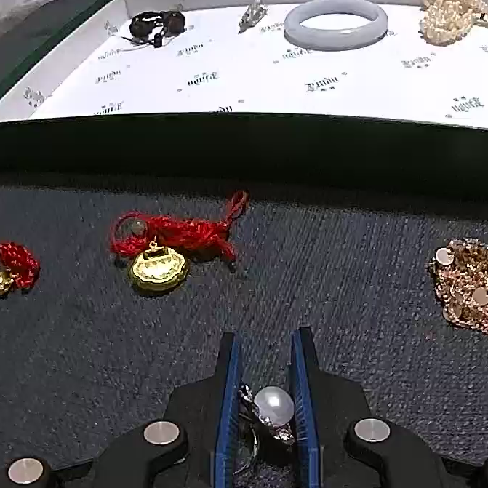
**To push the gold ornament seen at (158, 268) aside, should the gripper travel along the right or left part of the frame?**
Left.

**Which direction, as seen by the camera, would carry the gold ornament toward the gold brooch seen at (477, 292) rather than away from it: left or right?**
Right.

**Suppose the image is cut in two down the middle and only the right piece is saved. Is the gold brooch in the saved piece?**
Yes.

